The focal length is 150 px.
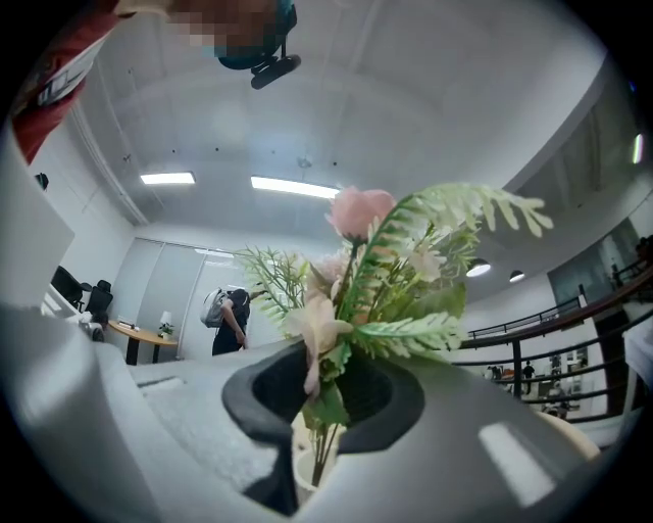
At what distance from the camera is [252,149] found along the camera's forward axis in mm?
2181

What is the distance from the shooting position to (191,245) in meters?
2.465

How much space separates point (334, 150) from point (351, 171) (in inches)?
19.05

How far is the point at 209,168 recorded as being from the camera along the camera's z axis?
2.331 m

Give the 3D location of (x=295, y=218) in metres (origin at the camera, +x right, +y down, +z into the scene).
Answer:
(-0.673, -0.908, 3.174)

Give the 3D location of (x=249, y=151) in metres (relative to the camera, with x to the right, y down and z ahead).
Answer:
(-1.358, -1.911, 2.200)

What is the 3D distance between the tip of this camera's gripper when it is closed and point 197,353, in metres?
2.946

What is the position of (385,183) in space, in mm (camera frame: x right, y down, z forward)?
(1126, -1500, 2698)

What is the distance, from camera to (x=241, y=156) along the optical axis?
2.257 m

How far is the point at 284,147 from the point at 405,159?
2102 millimetres

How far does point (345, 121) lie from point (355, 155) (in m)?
0.600

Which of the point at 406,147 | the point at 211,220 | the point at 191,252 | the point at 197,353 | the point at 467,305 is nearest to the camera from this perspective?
the point at 197,353

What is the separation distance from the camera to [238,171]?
2.450 m

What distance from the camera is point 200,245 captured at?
2.539 meters

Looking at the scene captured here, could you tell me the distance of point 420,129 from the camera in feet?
5.743

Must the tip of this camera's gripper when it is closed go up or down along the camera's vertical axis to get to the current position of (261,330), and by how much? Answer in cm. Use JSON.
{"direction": "down", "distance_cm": 102.1}

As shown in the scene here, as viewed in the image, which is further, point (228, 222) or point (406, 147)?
point (228, 222)

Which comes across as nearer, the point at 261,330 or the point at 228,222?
the point at 261,330

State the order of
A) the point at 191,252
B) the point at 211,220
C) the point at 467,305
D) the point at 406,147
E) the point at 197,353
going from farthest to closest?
the point at 467,305 → the point at 211,220 → the point at 191,252 → the point at 406,147 → the point at 197,353

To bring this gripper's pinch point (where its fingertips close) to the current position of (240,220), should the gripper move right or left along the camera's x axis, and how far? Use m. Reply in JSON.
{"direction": "left", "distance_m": 1.830}

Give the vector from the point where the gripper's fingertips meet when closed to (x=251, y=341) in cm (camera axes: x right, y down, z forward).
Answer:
(-113.1, 116.8, 192.6)

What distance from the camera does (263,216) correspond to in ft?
10.071

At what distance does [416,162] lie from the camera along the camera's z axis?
209.6 centimetres

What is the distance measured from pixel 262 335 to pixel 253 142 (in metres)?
3.152

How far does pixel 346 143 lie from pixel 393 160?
0.881 metres

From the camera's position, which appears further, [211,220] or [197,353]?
[211,220]

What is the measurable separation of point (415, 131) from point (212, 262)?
4.131 meters
